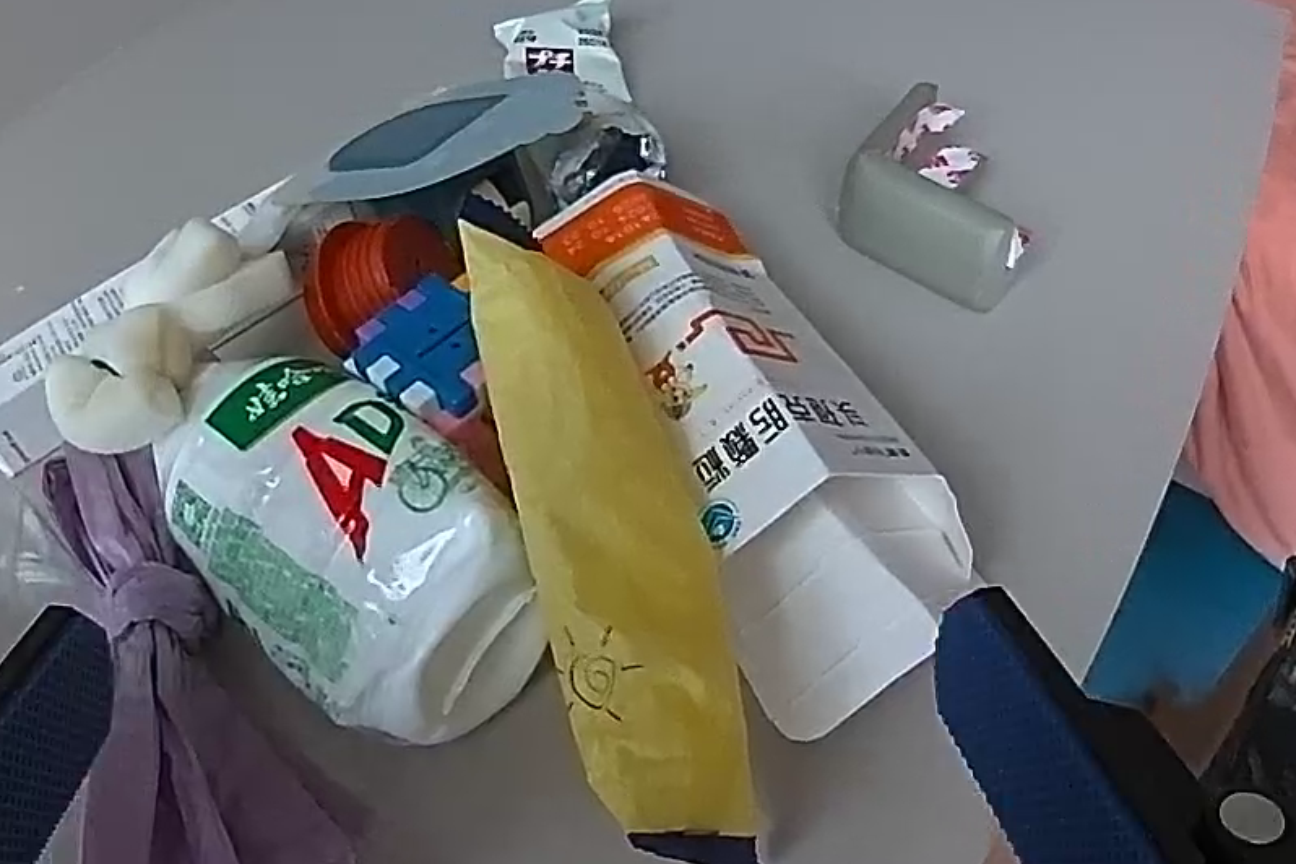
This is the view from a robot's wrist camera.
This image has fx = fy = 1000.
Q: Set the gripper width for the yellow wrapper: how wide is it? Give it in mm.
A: 33 millimeters
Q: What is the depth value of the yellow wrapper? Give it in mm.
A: 187 millimeters
